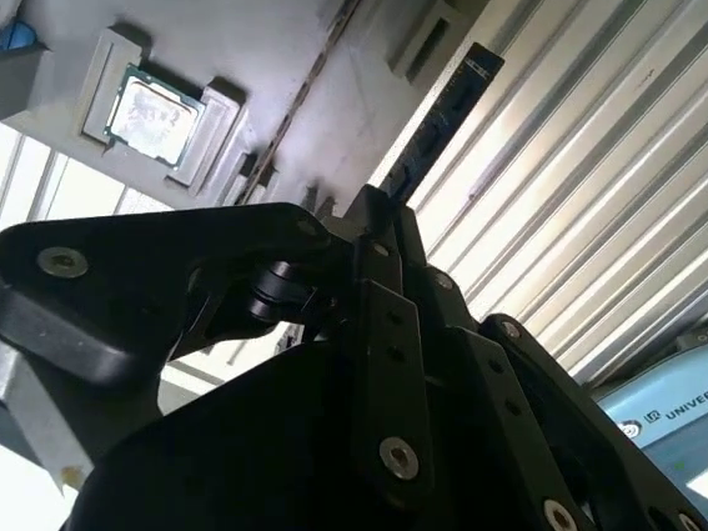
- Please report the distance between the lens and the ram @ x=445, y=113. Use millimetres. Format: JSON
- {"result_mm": 140}
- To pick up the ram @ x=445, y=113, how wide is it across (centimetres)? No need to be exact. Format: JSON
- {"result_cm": 1}
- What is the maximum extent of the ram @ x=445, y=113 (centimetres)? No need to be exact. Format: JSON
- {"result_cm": 5}
